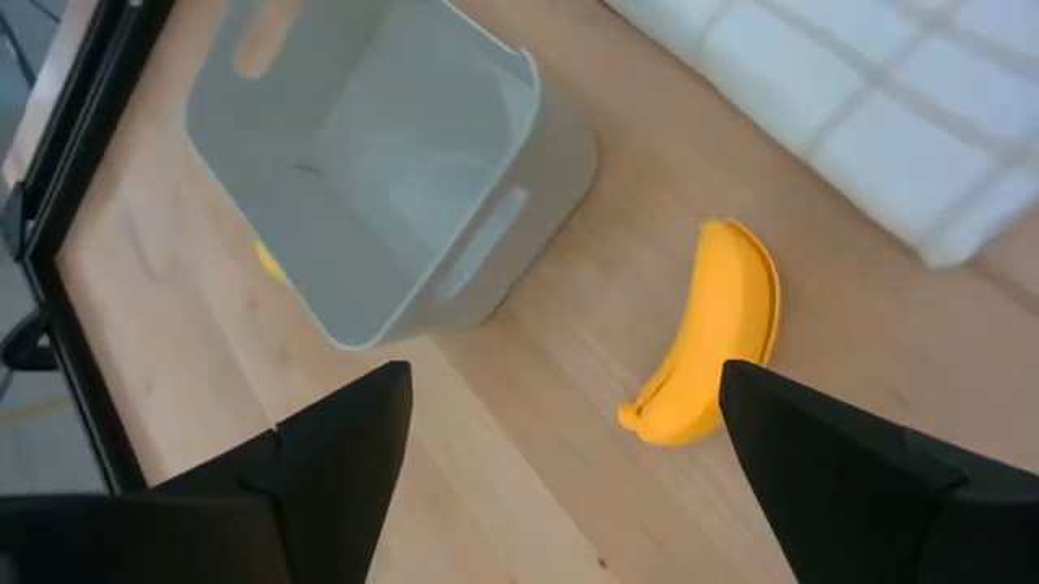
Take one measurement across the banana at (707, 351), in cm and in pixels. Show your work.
Physical span ≈ 8.9 cm
Edges: (665, 445), (758, 243)
Span in the image = sqrt((758 - 665)^2 + (445 - 243)^2) = 222 px
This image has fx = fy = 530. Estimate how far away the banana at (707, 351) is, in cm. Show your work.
Depth = focal length * physical span / span in the image = 530 * 8.9 / 222 = 21.2 cm
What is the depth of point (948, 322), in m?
0.187
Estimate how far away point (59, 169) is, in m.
0.499
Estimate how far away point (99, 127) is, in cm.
47.5
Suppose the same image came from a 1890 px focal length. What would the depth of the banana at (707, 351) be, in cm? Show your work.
Depth = focal length * physical span / span in the image = 1890 * 8.9 / 222 = 75.8 cm
